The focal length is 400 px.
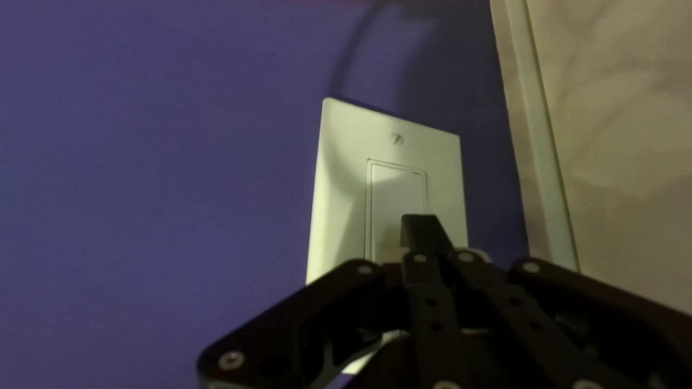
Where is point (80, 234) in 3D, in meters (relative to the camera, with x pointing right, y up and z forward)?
(-0.093, -0.013, 0.138)

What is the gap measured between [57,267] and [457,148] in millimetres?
182

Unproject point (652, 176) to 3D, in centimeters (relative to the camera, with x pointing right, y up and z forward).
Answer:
(13.3, 0.9, 17.3)

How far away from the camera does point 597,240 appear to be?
19.1 cm

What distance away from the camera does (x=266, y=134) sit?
0.18 metres

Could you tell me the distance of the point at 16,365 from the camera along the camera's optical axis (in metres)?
0.12

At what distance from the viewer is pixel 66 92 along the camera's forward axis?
0.15 metres

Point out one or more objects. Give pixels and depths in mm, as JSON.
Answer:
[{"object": "white plate", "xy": [346, 127], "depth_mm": 189}]

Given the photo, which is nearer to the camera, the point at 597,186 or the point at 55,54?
the point at 55,54

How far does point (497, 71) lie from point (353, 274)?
0.19 metres

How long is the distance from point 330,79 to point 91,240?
0.12m

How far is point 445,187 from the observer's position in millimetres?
200

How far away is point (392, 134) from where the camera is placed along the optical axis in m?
0.20

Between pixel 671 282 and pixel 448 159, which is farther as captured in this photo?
pixel 448 159

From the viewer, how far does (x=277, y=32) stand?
0.20 meters

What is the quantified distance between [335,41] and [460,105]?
0.08 m

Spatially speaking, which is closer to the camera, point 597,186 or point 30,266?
point 30,266

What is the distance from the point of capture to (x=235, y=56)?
182 mm
